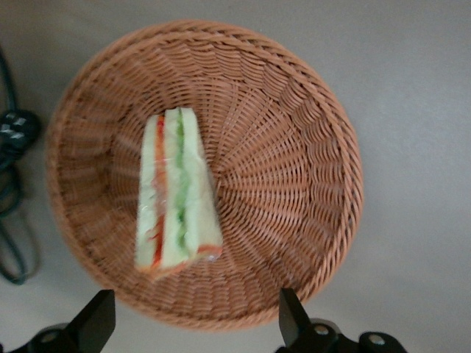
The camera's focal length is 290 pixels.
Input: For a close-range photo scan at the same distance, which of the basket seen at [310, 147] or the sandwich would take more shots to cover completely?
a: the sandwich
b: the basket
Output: b
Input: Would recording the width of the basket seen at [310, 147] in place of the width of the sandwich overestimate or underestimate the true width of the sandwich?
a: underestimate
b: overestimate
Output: b
